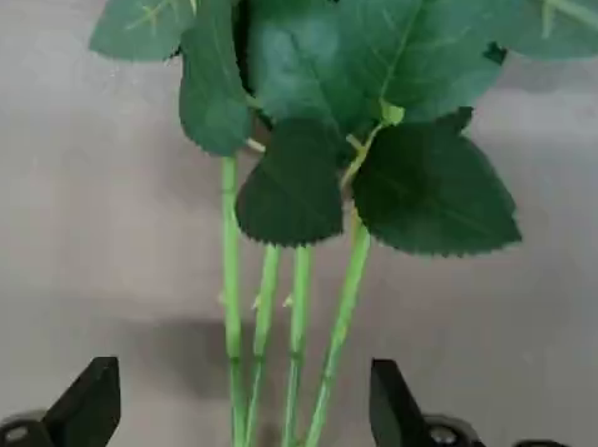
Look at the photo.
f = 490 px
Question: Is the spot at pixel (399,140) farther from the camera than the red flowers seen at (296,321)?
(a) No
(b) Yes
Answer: a

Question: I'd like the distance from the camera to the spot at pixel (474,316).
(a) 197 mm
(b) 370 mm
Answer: a

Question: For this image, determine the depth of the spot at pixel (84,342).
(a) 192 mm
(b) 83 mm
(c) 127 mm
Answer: a

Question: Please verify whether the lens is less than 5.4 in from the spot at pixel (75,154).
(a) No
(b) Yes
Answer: a

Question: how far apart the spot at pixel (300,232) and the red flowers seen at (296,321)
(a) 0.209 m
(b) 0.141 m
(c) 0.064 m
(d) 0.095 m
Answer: d

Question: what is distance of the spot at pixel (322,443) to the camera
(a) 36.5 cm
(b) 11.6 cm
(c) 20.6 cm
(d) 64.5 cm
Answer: c

